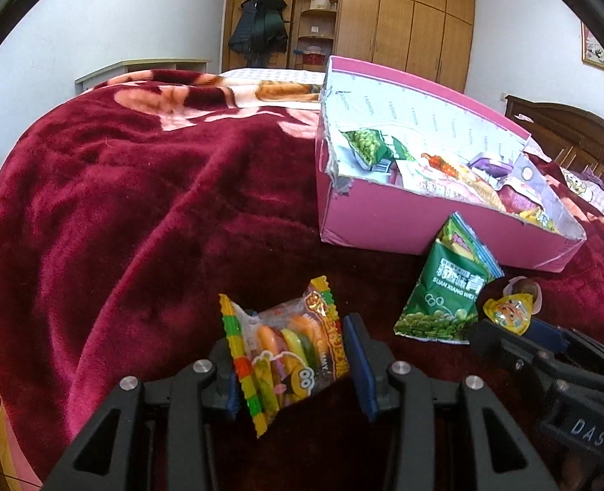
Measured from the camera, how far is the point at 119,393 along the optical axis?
55 mm

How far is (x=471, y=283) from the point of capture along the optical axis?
4.60 inches

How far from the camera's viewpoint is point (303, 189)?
18.0cm

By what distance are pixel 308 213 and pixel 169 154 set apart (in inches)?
4.50

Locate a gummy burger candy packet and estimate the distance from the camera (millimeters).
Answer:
(287, 358), 87 millimeters

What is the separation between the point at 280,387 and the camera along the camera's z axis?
0.084 m

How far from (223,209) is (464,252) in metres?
0.145

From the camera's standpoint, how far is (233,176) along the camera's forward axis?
16.6 centimetres

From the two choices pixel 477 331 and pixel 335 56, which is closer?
pixel 477 331

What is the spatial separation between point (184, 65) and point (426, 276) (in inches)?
80.34

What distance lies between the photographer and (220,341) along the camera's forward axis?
0.091m

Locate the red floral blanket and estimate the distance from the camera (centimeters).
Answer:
[124,203], 12.8 centimeters

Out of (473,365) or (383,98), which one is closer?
(473,365)

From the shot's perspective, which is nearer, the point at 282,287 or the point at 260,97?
the point at 282,287

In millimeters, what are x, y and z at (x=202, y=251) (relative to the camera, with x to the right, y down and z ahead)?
(-54, 3, 131)

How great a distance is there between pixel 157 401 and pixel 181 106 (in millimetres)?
365

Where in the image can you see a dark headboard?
[578, 132]

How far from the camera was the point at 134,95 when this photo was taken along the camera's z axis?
0.226 metres

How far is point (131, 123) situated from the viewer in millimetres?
208

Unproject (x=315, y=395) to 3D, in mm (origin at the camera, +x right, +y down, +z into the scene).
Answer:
(6, 62, 91)
